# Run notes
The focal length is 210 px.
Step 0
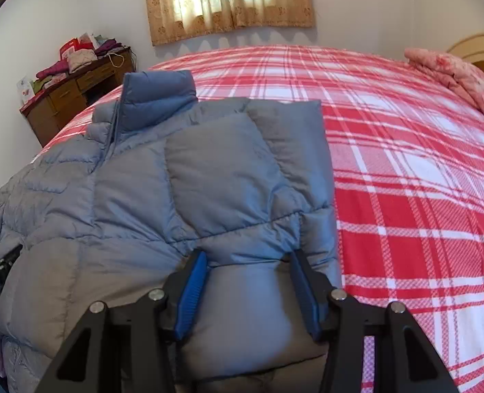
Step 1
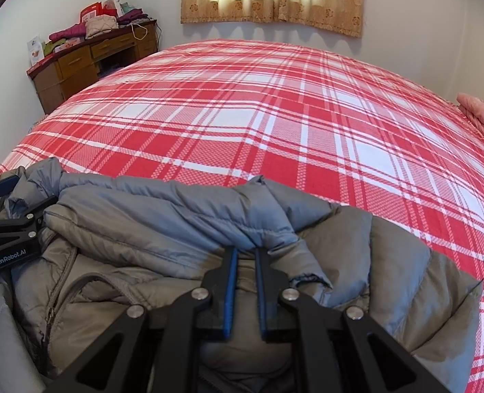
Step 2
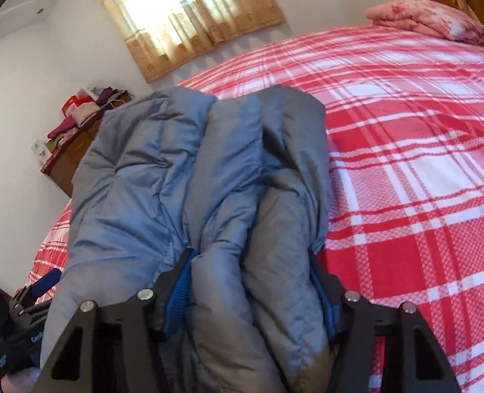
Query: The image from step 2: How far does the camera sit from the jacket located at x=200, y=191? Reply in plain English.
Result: About 12.3 cm from the camera.
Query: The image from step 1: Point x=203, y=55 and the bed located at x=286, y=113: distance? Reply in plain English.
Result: Looks like 44.4 cm.
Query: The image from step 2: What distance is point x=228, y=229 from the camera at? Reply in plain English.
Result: Approximately 10.9 cm.
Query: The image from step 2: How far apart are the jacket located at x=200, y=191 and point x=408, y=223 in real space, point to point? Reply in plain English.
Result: Estimated: 13.5 cm.
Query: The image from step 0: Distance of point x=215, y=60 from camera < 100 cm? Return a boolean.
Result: true
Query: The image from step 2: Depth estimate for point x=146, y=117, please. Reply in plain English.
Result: 15.1 cm from the camera.
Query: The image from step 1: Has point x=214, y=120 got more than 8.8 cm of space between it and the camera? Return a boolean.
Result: true
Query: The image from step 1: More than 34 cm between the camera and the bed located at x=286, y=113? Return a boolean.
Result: false
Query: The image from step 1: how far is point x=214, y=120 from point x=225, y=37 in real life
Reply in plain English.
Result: I'd say 185.5 cm.
